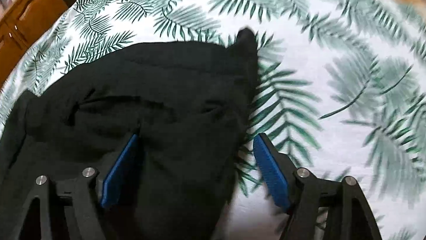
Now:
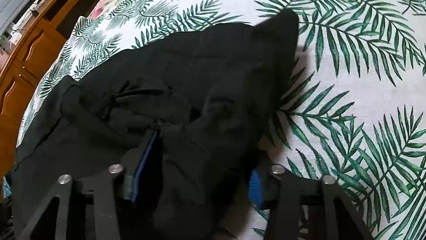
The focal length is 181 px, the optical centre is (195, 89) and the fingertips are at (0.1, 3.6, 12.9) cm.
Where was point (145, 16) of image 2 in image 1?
[170, 20]
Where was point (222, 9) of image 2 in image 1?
[287, 61]
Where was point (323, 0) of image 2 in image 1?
[391, 94]
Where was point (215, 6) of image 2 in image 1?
[277, 51]
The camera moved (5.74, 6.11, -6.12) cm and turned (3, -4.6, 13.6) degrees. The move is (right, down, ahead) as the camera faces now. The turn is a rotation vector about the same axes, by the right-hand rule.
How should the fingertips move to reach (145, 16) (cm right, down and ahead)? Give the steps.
Match in image 1: (170, 20)
Lens distortion: too large to triangulate
Depth by eye ≈ 31.0 cm
Right of the camera ≈ -9.4 cm
Down from the camera ≈ -13.7 cm
Offset = (right, down, depth) - fingertips = (-9.4, -13.7, 31.0) - (0.1, 3.6, 12.9) = (-9.5, -17.3, 18.1) cm
Would the fingertips close on that exact spot? no
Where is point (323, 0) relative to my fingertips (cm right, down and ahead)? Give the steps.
Match in image 1: (391, 94)
Lens distortion: too large to triangulate
Depth by eye ≈ 14.4 cm
Right of the camera ≈ 14.1 cm
Down from the camera ≈ -9.8 cm
Offset = (right, down, depth) - fingertips = (14.1, -9.8, 14.4) - (0.1, 3.6, 12.9) = (14.0, -13.4, 1.5) cm
Would the fingertips close on that exact spot? no
